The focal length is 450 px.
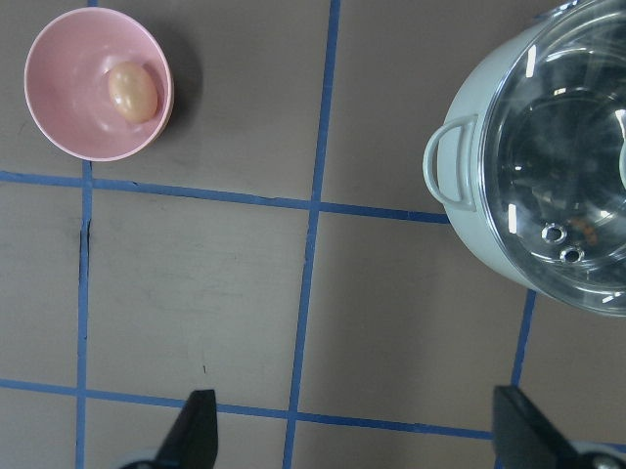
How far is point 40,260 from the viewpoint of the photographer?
0.486 m

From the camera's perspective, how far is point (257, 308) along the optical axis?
1.603 ft

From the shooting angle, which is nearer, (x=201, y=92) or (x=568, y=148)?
(x=568, y=148)

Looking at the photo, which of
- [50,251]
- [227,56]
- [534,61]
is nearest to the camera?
[534,61]

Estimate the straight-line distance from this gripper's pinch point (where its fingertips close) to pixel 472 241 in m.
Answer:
0.273

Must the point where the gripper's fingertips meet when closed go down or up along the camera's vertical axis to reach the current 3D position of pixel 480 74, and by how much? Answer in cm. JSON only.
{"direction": "up", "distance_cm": 19.0}

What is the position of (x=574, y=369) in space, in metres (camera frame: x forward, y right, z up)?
(0.491, 0.280, -0.148)

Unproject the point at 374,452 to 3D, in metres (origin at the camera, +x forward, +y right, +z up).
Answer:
(0.511, 0.064, -0.248)

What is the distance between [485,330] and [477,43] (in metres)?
0.296

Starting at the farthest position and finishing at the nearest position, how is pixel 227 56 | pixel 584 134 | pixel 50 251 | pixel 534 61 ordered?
pixel 50 251
pixel 227 56
pixel 584 134
pixel 534 61

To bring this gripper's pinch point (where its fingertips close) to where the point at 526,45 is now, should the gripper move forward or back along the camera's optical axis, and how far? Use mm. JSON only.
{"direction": "forward", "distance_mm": 158}

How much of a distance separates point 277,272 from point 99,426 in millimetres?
274

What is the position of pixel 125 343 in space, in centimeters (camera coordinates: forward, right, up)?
(49.8, -21.1, -12.1)

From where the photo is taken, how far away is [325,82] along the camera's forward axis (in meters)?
0.453

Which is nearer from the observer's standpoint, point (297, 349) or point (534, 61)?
point (534, 61)

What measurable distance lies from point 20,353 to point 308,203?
0.364 m

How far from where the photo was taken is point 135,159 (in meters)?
0.468

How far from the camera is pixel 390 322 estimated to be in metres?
0.488

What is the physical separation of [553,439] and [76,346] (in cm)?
51.1

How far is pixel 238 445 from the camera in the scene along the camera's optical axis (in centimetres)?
51.3

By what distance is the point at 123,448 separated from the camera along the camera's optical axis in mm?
518

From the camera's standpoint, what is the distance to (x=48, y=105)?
42.3 centimetres

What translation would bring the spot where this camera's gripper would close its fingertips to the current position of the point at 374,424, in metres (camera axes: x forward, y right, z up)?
(0.345, 0.052, -0.155)

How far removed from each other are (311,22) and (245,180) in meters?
0.169

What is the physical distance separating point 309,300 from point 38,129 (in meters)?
0.333

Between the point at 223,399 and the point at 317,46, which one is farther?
the point at 223,399

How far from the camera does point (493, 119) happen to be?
0.327m
